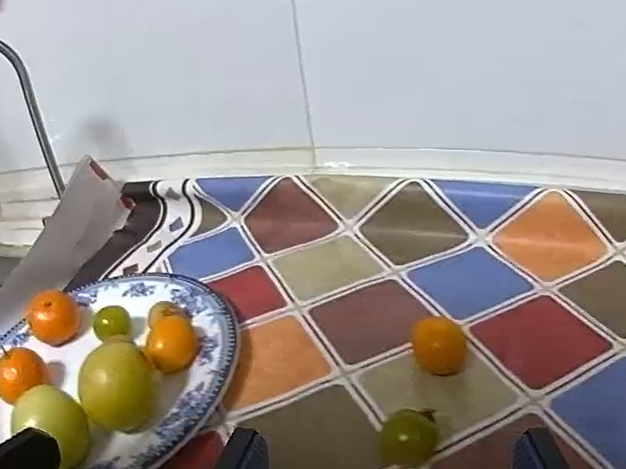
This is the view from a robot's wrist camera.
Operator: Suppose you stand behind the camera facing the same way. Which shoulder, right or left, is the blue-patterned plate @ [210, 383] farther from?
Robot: Right.
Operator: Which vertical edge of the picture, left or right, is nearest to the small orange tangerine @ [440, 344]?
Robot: Right.
